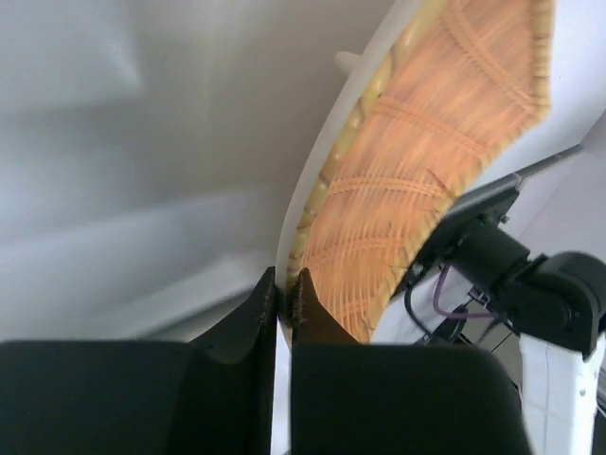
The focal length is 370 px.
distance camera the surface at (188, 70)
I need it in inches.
4.5 in, roughly.

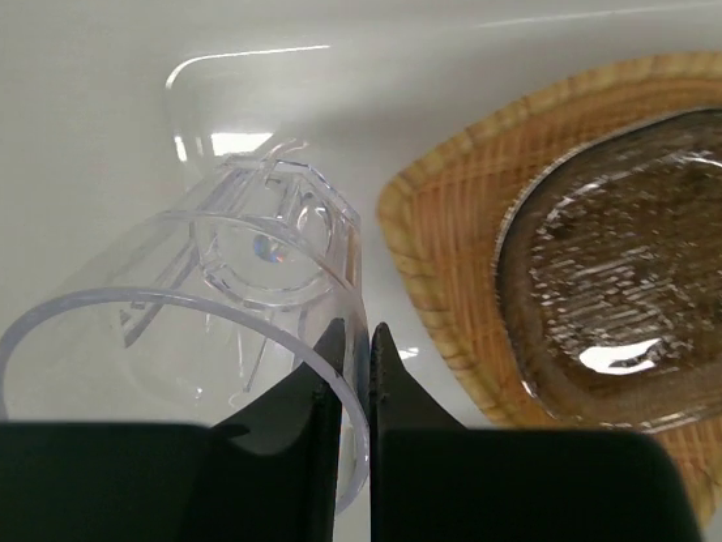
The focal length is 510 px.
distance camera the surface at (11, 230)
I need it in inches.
9.7 in, roughly.

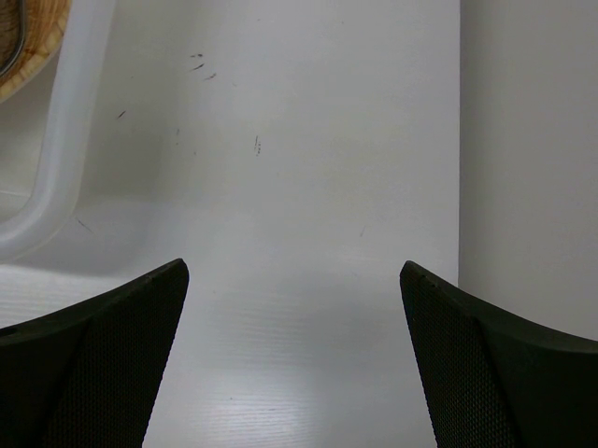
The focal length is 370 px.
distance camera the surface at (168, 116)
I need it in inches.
12.7 in, roughly.

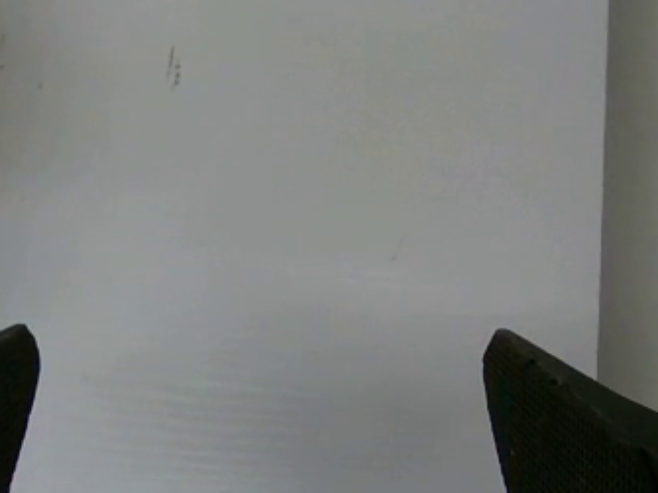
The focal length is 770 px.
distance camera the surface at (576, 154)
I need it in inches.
16.1 in, roughly.

